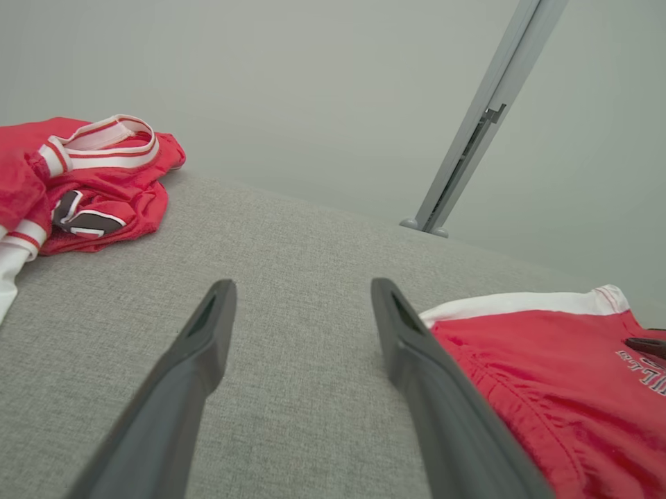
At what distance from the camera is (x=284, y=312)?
0.23 metres

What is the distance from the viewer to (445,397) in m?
0.07

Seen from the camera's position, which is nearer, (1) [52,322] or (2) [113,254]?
(1) [52,322]

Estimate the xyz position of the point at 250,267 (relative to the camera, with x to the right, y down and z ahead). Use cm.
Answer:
(-6.4, 1.4, 25.9)

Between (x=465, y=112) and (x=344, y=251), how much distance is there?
0.49 m

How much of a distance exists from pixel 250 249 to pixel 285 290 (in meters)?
0.06

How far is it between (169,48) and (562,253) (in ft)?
3.10

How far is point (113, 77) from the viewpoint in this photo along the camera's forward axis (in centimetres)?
64.8

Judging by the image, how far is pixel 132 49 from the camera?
0.62 metres

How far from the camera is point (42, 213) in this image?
0.20 m

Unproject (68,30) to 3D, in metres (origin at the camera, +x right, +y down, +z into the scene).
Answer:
(-0.498, -0.416, 0.603)

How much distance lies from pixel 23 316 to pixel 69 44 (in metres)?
0.70

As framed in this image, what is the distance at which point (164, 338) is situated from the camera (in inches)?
7.34

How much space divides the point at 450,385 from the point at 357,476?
11.9cm

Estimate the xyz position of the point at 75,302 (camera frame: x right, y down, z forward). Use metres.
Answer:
(-0.153, 0.031, 0.190)

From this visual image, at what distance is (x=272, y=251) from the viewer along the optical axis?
0.29m

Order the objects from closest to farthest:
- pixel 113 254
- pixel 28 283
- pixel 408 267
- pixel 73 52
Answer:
pixel 28 283 → pixel 113 254 → pixel 408 267 → pixel 73 52

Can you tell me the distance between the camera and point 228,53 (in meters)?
0.62

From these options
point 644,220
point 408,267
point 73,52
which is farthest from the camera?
point 644,220

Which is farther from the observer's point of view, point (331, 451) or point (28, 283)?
point (28, 283)

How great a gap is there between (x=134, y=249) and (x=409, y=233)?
0.29 m

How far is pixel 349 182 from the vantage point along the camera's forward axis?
0.75 meters

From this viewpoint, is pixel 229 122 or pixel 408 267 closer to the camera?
pixel 408 267
